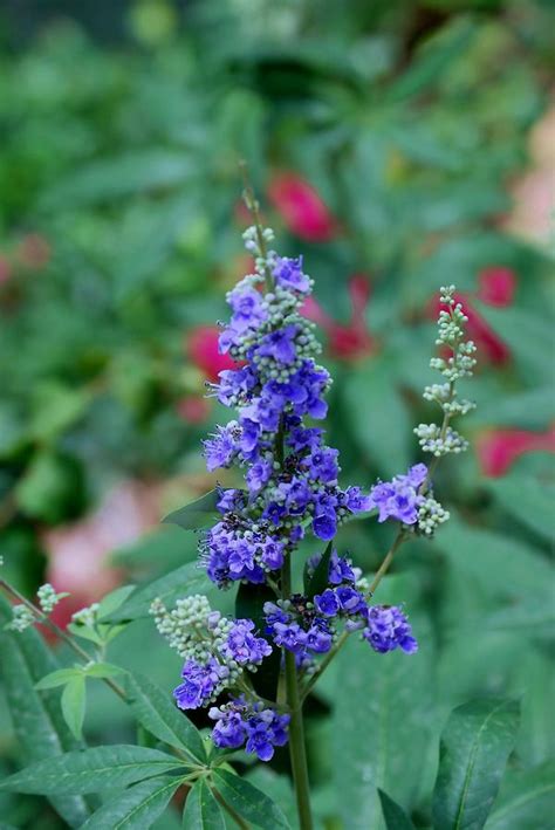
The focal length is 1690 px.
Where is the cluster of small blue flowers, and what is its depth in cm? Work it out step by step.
Pixel: (272, 430)
Edge pixels: (261, 581), (268, 237)
Apparent size = √((268 − 261)² + (581 − 237)²) = 344 px
True size ≈ 11.4 cm
Depth = focal length × true size / apparent size = 1690 × 11.4 / 344 = 56.0 cm
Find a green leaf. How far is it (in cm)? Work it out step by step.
Pixel: (473, 761)
Edge pixels: (450, 829), (494, 698)
Apparent size = √((494 − 450)² + (829 − 698)²) = 138 px
True size ≈ 5.2 cm
Depth = focal length × true size / apparent size = 1690 × 5.2 / 138 = 63.7 cm
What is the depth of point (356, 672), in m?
0.768
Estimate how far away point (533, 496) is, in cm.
90.7
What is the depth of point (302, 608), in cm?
57.7
